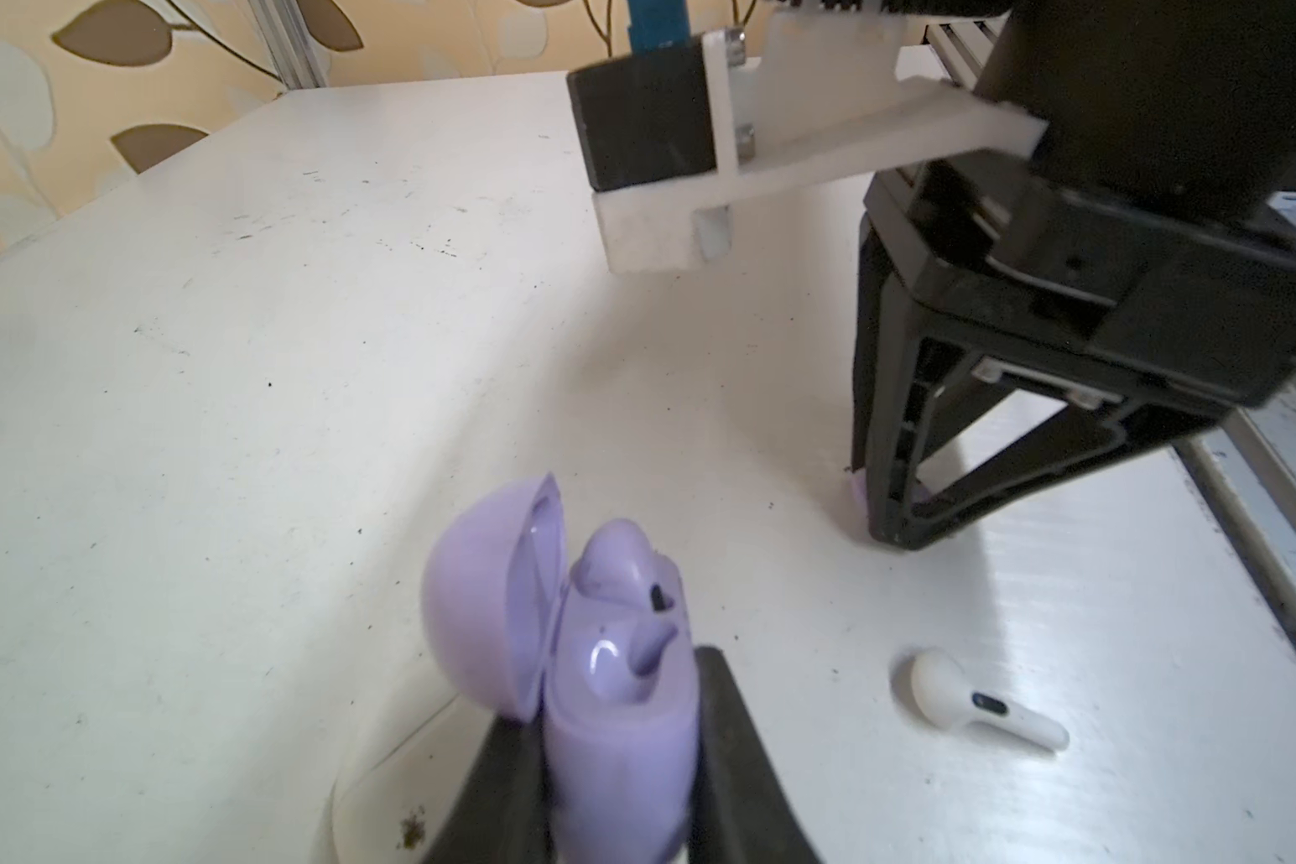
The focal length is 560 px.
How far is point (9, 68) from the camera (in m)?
0.451
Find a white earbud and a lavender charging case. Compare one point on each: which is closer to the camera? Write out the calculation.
White earbud: pixel (951, 701), depth ≈ 13.2 cm
Lavender charging case: pixel (549, 638), depth ≈ 8.7 cm
Comparison: 8.7 < 13.2
Answer: lavender charging case
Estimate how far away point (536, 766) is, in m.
0.070
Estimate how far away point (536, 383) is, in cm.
23.9
